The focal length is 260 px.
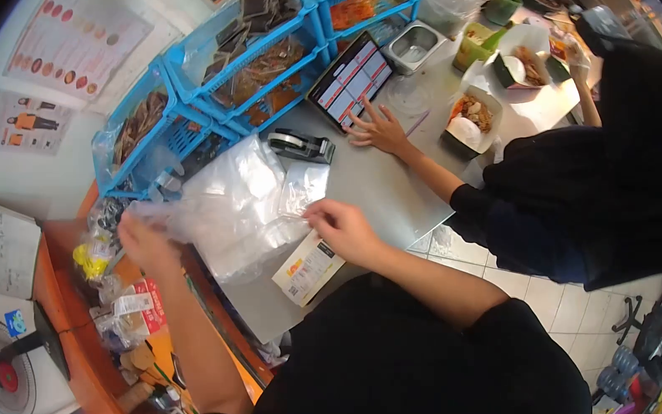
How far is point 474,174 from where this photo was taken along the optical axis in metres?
0.623

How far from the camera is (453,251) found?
4.700ft

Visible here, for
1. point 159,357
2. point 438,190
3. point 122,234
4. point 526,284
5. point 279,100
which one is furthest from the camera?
point 526,284

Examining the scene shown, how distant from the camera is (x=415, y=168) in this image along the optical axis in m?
0.603

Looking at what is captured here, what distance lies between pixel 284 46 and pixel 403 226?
0.551 metres

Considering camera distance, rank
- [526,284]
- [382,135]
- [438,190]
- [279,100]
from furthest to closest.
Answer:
[526,284]
[279,100]
[382,135]
[438,190]

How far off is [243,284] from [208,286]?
0.662 feet

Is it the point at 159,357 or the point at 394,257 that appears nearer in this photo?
the point at 394,257

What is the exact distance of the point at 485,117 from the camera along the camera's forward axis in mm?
592

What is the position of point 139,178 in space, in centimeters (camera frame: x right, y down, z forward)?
(-57.5, -10.2, 61.4)

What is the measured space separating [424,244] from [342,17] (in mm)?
1278

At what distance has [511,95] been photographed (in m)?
0.600

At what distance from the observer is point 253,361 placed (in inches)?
29.31

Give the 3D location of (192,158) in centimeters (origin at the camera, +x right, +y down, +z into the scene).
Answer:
(-42.8, -15.7, 70.6)

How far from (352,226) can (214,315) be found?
632 millimetres

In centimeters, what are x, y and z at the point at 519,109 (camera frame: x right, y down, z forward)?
(57.9, -32.3, 60.3)

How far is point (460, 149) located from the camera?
0.616 m

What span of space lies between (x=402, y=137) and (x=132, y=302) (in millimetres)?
964

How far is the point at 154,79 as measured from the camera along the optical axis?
45.2cm

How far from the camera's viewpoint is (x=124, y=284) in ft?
2.613

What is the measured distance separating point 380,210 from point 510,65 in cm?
62.4

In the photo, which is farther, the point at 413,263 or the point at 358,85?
the point at 358,85

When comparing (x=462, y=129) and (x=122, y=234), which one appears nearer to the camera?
(x=122, y=234)
